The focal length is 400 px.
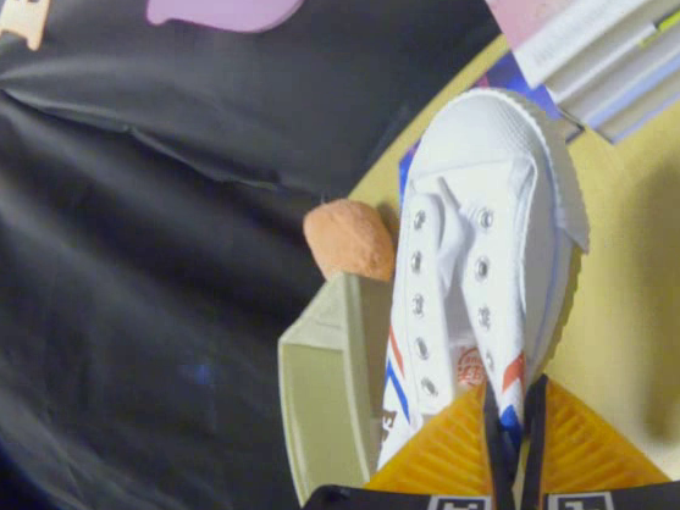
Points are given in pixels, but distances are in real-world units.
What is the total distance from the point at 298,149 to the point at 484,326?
31.20 inches

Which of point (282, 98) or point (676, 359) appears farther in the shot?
point (282, 98)

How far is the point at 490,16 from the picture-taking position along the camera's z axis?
52.1 centimetres

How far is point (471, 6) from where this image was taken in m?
0.512

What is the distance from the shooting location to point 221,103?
76.2 centimetres

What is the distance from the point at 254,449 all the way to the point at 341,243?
18.78 inches

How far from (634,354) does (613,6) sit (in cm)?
30.3

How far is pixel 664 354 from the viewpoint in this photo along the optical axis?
0.645 ft

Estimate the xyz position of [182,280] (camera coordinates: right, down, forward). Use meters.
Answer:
(-0.332, 0.059, 0.777)

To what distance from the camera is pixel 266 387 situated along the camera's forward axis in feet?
2.402

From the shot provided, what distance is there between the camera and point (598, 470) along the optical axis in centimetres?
7.0

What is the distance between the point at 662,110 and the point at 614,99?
0.044 meters

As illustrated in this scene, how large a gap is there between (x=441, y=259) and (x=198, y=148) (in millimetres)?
857

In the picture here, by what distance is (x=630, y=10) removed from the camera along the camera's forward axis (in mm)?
171

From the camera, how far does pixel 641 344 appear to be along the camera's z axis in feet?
0.705

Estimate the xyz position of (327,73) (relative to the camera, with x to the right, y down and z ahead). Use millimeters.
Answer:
(-52, -374, 683)

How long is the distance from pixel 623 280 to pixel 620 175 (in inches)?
3.97

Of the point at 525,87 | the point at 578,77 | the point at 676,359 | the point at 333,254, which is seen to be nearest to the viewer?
the point at 676,359

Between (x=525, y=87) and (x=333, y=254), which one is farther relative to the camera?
(x=333, y=254)

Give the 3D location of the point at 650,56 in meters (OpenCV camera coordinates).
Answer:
(0.210, -0.175, 0.194)

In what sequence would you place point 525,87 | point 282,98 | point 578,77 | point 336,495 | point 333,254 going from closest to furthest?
point 336,495, point 578,77, point 525,87, point 333,254, point 282,98

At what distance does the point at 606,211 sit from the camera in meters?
0.262

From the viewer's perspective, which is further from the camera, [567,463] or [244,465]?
[244,465]
